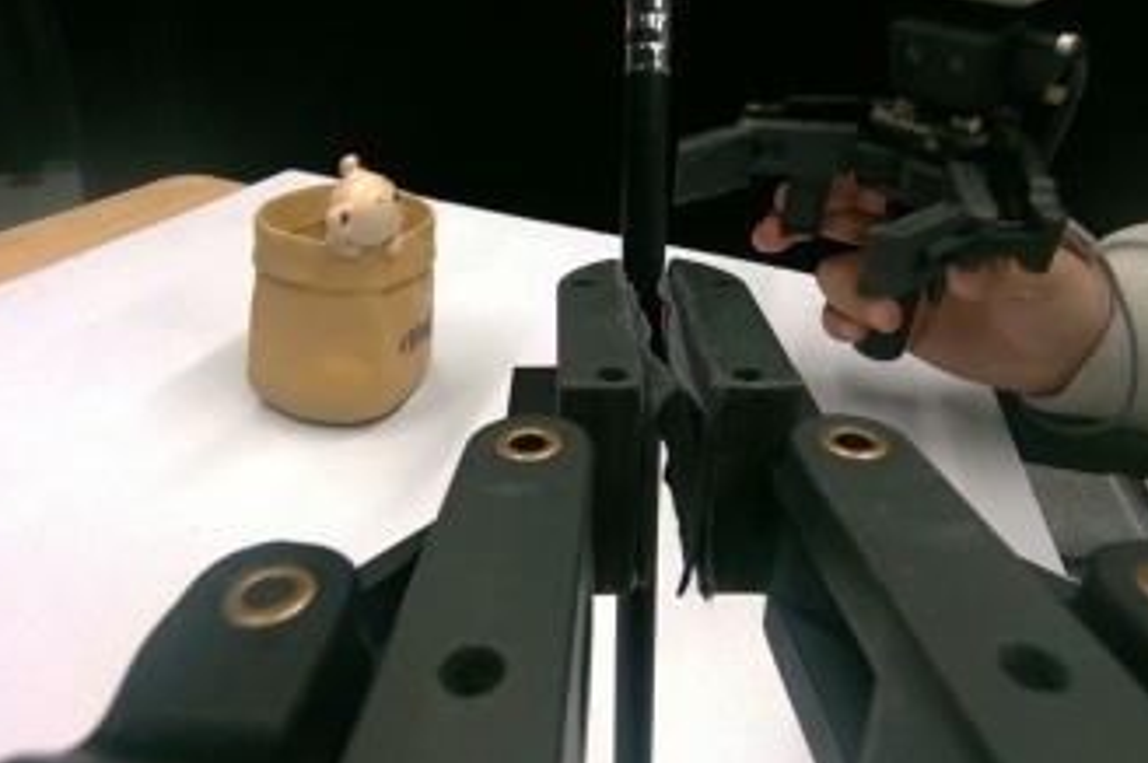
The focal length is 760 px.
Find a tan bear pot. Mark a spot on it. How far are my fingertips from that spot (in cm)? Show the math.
Where the fingertips would meet: pixel (659, 370), depth: about 11.2 cm
Tan bear pot: pixel (341, 309), depth: about 29.3 cm
Ahead = object depth - fingertip depth = 29.3 - 11.2 = 18.1 cm
Right of the fingertips: about -10.6 cm
Down from the fingertips: about -2.0 cm
Distance = sqrt(ahead^2 + right^2 + down^2) = sqrt(18.1^2 + (-10.6)^2 + (-2.0)^2) = 21.1 cm
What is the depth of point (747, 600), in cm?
25.9
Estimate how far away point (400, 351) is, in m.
0.314
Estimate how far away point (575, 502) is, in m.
0.065
